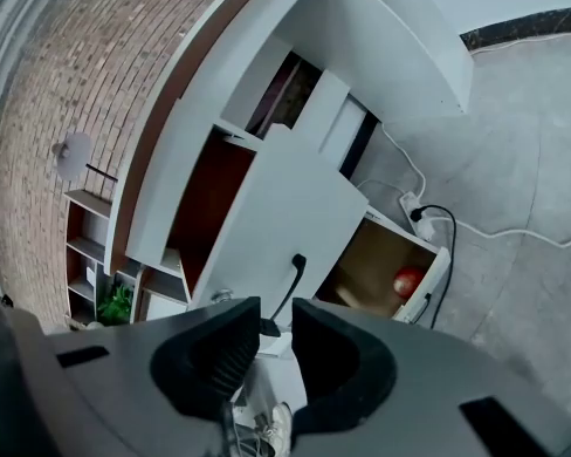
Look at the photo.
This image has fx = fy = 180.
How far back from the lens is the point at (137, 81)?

About 49.2 cm.

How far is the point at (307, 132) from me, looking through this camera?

Looks like 68.6 cm.

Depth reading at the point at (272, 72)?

It's about 55.5 cm away.

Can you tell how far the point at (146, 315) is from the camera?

48.1 cm from the camera.

